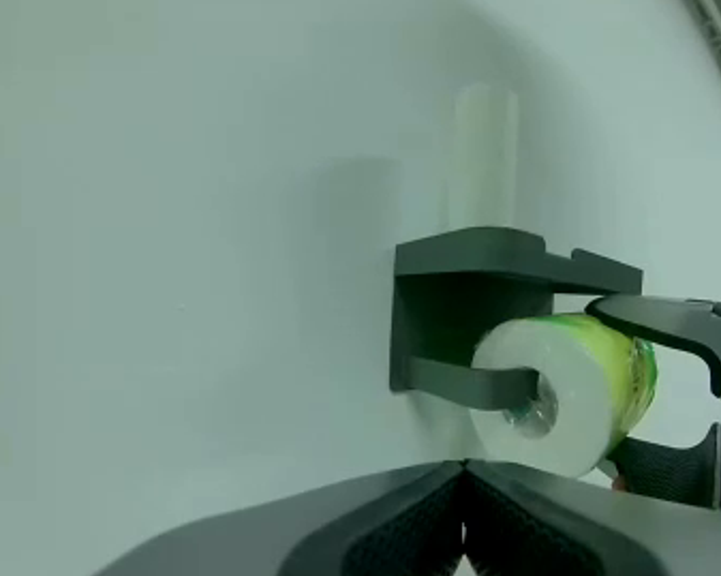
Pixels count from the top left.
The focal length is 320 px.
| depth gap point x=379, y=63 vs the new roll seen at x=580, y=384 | 86mm |
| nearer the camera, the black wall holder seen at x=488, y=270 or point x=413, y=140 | the black wall holder seen at x=488, y=270 |
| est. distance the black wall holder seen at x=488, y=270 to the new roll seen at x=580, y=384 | 71mm |
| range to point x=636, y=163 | 337mm |
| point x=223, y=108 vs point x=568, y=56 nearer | point x=223, y=108 |
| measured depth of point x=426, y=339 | 222mm |
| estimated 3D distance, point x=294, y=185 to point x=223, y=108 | 61mm |
